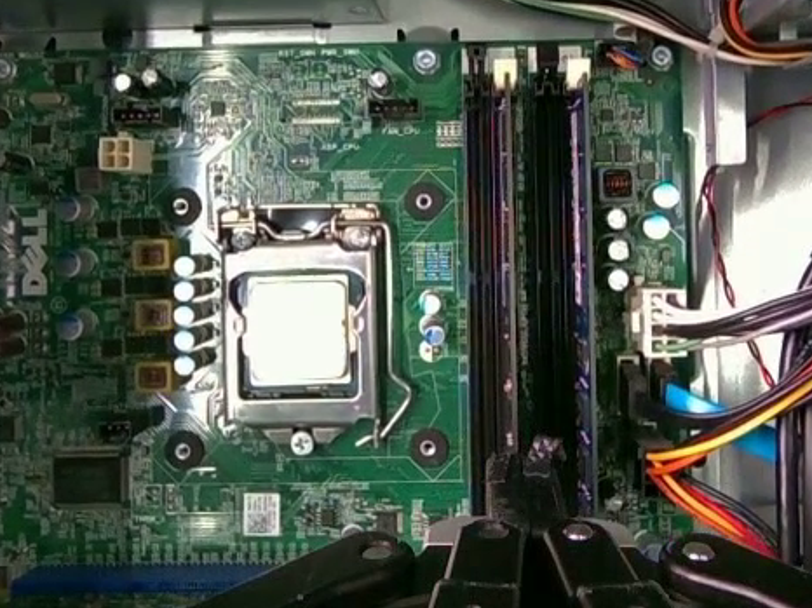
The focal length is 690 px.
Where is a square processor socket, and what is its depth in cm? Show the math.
Pixel: (297, 312)
Edge pixels: (295, 274), (295, 385)
Span in pixels = 385 − 274 = 111 px
Actual span ≈ 3.4 cm
Distance from the camera = focal length × actual span / span in pixels = 690 × 3.4 / 111 = 21.1 cm
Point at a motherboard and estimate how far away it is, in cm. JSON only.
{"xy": [250, 295], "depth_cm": 20.8}
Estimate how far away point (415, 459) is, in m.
0.210
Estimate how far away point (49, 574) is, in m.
0.207
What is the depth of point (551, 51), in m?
0.209
